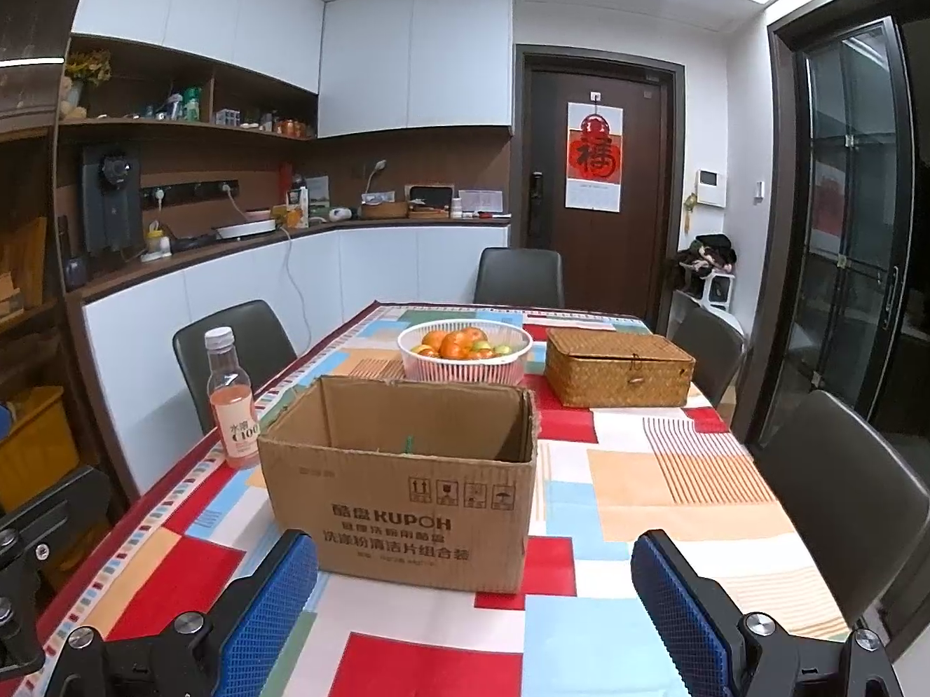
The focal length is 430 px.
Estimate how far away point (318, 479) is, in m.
0.333
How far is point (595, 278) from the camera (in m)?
2.493
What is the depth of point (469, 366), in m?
0.713
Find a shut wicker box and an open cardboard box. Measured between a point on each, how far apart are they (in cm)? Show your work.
Shut wicker box: at (620, 365), depth ~ 69.3 cm
Open cardboard box: at (398, 480), depth ~ 32.3 cm
Difference across the image ~ 32.8 cm
Depth difference = 69.3 - 32.3 = 37.0 cm
Total distance = sqrt(difference across the image**2 + depth difference**2) = sqrt(32.8**2 + 37.0**2) = 49.4 cm
